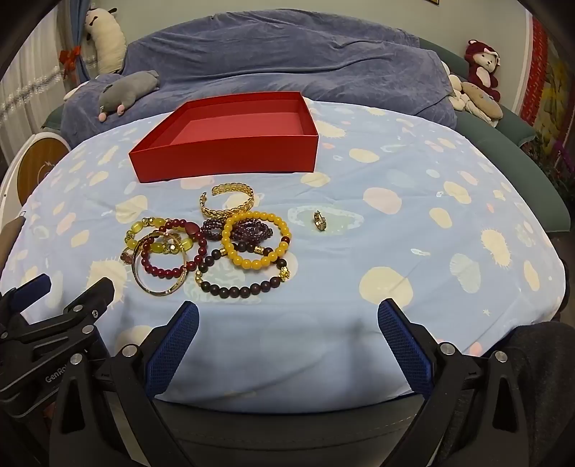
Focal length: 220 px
(1) Roughly how far is the point at column 240, row 272 from the point at column 165, row 268 in the actual scene?
Solution: Approx. 7.0 centimeters
(2) The point at column 165, row 268 or the point at column 347, row 365: which one is nearer the camera?
Solution: The point at column 347, row 365
(3) How far is the point at column 263, row 370 away from the point at column 136, row 131?
Solution: Approx. 58.2 centimeters
(4) Now determine: the point at column 136, row 131 or the point at column 423, row 79, which is farther from the camera?
Solution: The point at column 423, row 79
(5) depth of the point at column 263, row 370
Solution: Approx. 12.6 centimeters
(6) Find the depth of the point at column 268, row 410.
Solution: Approx. 11.5 centimeters
(7) depth of the point at column 240, row 272
Solution: Approx. 17.4 centimeters
(8) Please determine how far apart the point at column 347, row 365 and the point at column 268, row 410 are.
Solution: Approx. 6.1 centimeters
